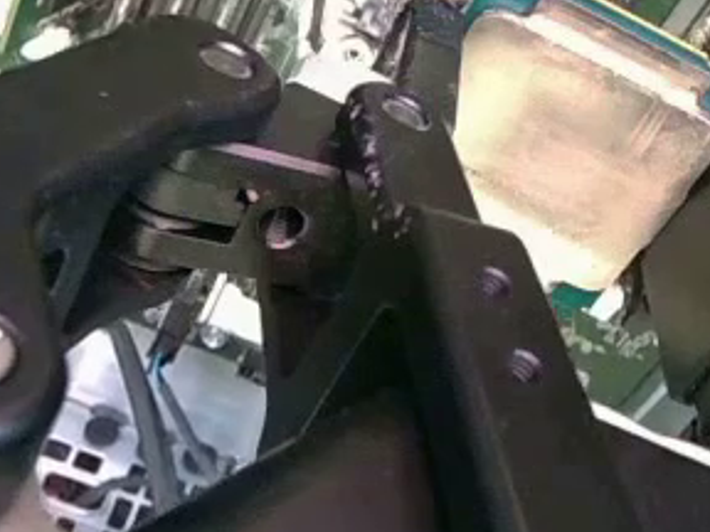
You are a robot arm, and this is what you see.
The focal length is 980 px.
The cpu located at x=587, y=121 or the spot at pixel x=183, y=166: which one is nearer the camera? Answer: spot at pixel x=183, y=166
Distance of the spot at pixel x=183, y=84 from the lens? (in millimeters) Answer: 99
depth check: the spot at pixel x=262, y=109 vs the spot at pixel x=117, y=378, which is farther Answer: spot at pixel x=117, y=378
How much more distant than the spot at pixel x=395, y=136 is the spot at pixel x=565, y=18? (in millimeters) Answer: 26
Is the spot at pixel x=72, y=124 nearer than 40 millimeters to the camera or not? Answer: no
Length of the straight line joining the cpu located at x=587, y=121 and the spot at pixel x=565, y=18? (in millimeters) Answer: 16
What's the 3D distance the spot at pixel x=117, y=378 to the spot at pixel x=183, y=84? (in millimeters) Answer: 231
